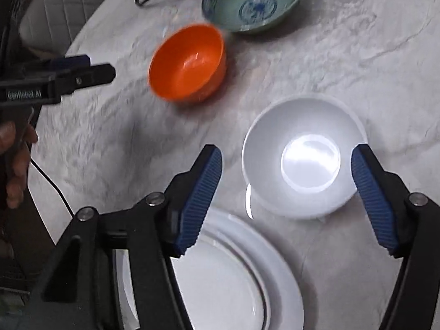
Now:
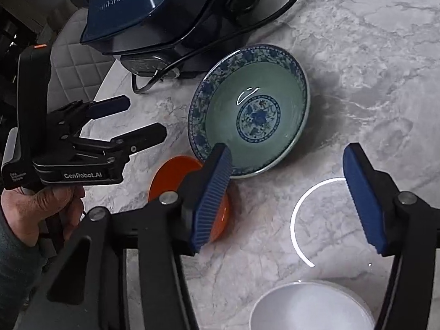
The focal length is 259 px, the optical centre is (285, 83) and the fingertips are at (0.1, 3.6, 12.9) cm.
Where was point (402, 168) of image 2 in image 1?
[370, 40]
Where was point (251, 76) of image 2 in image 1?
out of view
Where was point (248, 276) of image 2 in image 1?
[236, 133]
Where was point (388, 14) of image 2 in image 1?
out of view
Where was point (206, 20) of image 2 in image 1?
out of view
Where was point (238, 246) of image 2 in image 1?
[229, 106]
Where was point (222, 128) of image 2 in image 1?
[227, 13]
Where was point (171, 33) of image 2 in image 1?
out of view
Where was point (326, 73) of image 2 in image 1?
out of view
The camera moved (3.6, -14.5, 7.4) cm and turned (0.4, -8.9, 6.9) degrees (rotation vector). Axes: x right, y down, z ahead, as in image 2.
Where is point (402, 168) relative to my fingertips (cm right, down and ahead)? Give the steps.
Same point in image 1: (370, 40)
Lens distortion: too large to triangulate
Depth by eye: about 21.4 cm
Right of the camera: about 10.9 cm
Down from the camera: about 7.9 cm
From the fingertips = (right, down, depth) - fingertips = (10.9, 7.9, 21.4) - (0.1, 3.6, 12.9) = (10.8, 4.3, 8.5) cm
Between the fingers? no
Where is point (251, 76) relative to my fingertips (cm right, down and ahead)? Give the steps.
Same point in image 1: out of view, so can't triangulate
Depth by eye: about 30.7 cm
Right of the camera = (x - centre x) * depth / focal length = (251 - 285) * 30.7 / 259 = -4.0 cm
Down from the camera = (y - centre y) * depth / focal length = (76 - 83) * 30.7 / 259 = -0.8 cm
From the fingertips = (right, down, depth) - fingertips = (-4.0, -0.8, 30.7) - (0.1, 3.6, 12.9) = (-4.1, -4.4, 17.8) cm
Between the fingers? no
